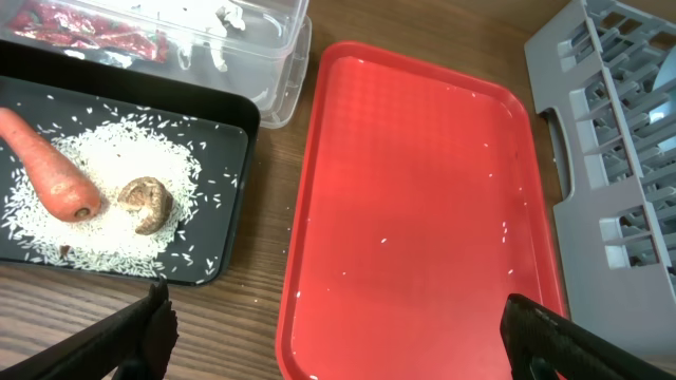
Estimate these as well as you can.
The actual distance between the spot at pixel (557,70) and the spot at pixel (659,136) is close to 7.0 inches.
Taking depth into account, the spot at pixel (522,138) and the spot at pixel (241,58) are 14.7 inches apart.
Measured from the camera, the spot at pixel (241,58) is 14.7 inches away.
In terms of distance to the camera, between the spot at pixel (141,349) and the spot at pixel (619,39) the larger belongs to the spot at pixel (619,39).
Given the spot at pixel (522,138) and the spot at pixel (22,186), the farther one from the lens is the spot at pixel (522,138).
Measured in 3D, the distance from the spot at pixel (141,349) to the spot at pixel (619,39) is 28.7 inches.
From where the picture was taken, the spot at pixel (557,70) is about 19.1 inches away.
